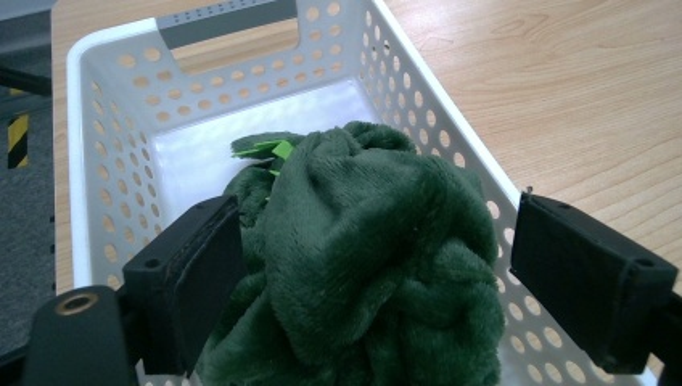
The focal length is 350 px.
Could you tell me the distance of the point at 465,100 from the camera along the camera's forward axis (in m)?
0.26

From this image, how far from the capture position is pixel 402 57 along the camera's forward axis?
188 millimetres

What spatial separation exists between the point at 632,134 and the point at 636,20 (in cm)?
13.5

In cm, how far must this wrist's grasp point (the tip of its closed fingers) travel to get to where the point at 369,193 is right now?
0.6

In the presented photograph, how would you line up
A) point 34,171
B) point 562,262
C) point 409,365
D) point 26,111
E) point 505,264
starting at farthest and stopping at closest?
point 26,111 → point 34,171 → point 505,264 → point 409,365 → point 562,262

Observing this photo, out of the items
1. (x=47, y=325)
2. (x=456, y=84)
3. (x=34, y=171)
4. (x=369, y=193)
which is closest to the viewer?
(x=47, y=325)

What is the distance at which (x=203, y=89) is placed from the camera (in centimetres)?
22.8

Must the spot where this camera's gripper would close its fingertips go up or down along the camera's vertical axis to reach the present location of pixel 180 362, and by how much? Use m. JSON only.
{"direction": "down", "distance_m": 0.026}

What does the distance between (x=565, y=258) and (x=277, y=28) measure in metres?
0.29

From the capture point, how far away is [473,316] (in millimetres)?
127

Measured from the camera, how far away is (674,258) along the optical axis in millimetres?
207

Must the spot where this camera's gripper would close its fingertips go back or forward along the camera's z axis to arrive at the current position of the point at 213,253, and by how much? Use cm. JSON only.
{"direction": "back", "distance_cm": 3.3}

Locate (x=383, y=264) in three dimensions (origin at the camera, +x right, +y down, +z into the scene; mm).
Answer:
(15, 24, 115)

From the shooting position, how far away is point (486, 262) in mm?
137

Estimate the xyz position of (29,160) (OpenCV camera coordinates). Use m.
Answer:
(-0.834, -0.087, 0.929)

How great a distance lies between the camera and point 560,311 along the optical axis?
0.260ft

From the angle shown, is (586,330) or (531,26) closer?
(586,330)

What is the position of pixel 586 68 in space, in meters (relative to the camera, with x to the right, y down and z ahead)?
(0.199, -0.100, 0.278)

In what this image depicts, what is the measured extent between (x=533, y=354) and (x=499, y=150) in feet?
0.44

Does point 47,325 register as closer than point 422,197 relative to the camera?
Yes

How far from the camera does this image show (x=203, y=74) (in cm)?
22.0

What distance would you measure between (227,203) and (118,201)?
10.8 centimetres

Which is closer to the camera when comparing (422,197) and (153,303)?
(153,303)

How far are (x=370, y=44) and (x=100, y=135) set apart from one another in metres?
0.16

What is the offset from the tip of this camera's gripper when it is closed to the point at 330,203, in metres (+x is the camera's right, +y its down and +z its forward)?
(-0.014, -0.003, 0.007)

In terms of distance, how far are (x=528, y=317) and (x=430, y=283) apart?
2.46 inches

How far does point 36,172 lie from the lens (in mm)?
911
